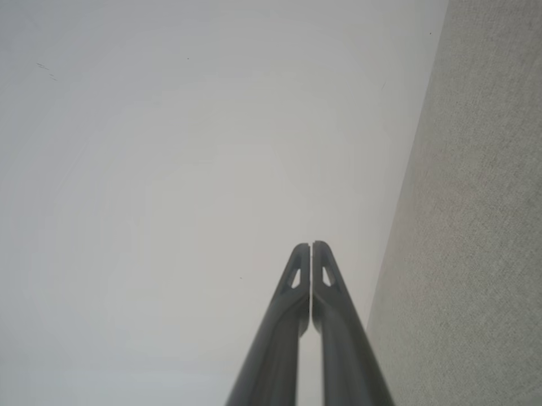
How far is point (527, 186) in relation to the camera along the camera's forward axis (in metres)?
0.15

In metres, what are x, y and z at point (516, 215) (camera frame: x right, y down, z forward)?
(0.163, 0.009, 0.163)

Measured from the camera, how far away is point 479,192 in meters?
0.20

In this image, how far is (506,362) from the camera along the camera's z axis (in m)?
0.17

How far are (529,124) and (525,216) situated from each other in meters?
0.06

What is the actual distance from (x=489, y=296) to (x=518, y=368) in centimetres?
4.9

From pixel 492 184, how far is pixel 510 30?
0.11 m

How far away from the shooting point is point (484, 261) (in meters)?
0.20

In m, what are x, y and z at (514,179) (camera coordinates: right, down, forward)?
(0.165, -0.016, 0.166)

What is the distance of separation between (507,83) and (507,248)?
11.9 cm

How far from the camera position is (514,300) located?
16.3cm

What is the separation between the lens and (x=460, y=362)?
0.22m

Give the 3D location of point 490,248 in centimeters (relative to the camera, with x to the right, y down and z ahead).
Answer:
(16.5, 3.5, 18.8)

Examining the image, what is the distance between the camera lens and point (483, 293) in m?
0.20

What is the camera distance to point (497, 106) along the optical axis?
0.19 meters

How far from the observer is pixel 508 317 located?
167 millimetres
